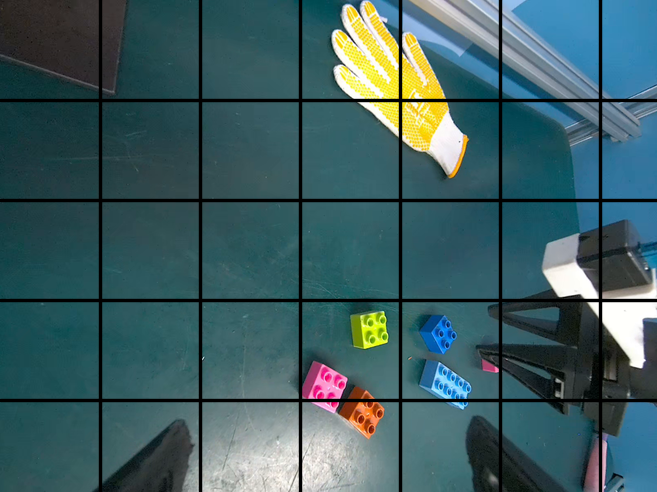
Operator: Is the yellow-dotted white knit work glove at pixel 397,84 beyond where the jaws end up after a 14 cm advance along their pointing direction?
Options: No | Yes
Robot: Yes
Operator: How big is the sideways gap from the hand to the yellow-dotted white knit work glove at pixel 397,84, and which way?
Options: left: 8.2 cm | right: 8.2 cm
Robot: right: 8.2 cm
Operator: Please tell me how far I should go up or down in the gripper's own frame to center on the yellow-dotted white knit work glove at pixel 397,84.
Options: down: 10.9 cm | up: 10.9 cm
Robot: up: 10.9 cm
